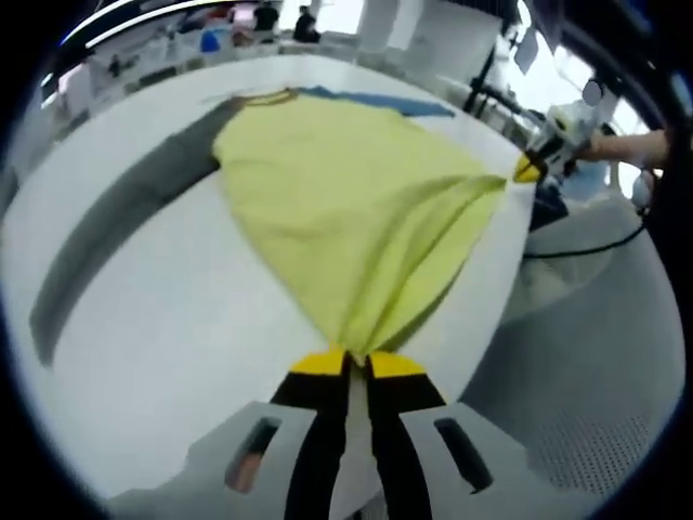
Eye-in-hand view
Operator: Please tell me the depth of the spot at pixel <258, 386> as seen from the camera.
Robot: Approximately 10.4 cm
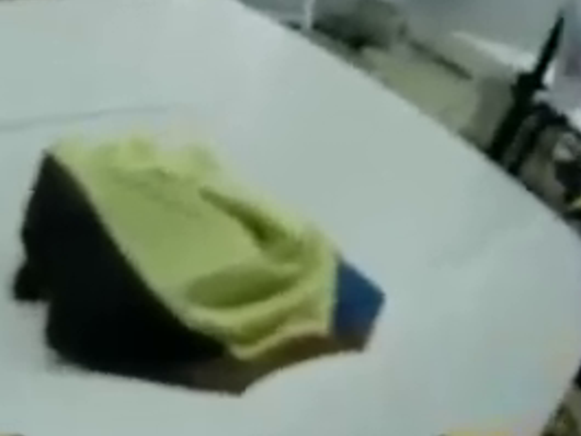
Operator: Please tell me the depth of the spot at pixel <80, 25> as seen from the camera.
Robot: Approximately 75.7 cm
